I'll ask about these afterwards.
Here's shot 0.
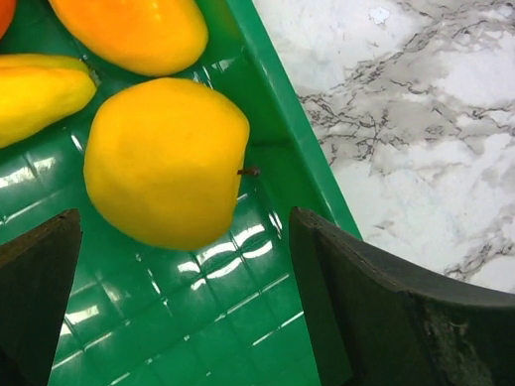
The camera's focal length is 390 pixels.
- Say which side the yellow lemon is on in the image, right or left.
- Left
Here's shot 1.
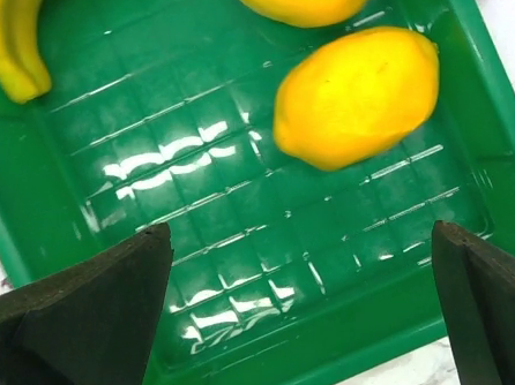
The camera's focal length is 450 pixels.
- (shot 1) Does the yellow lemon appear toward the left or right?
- Right
